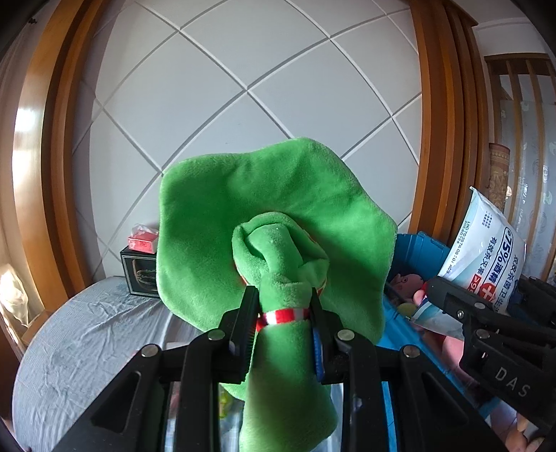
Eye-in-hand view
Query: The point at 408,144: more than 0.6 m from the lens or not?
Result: Yes.
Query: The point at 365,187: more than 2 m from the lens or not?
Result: No.
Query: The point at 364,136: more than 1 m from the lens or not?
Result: No.
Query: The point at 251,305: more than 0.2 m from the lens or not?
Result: No.
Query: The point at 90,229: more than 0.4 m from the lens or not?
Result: Yes.
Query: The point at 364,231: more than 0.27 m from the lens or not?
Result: No.
